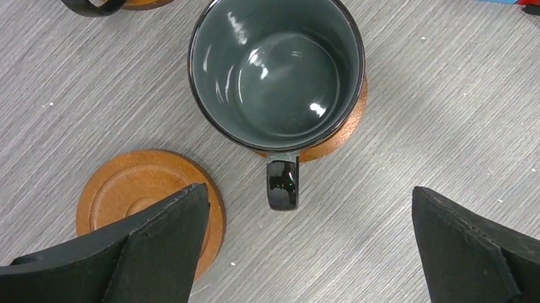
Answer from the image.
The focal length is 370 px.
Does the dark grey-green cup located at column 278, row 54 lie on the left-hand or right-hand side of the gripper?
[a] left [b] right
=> [a] left
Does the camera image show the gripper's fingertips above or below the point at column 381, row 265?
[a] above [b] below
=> [a] above
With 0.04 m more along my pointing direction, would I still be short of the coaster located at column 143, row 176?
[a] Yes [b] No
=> [a] Yes
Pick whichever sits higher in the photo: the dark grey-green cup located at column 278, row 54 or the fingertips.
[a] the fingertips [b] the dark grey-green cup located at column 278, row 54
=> [b] the dark grey-green cup located at column 278, row 54
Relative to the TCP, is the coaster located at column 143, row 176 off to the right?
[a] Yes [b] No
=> [b] No
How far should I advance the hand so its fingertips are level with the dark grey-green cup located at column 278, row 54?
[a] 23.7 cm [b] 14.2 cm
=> [b] 14.2 cm
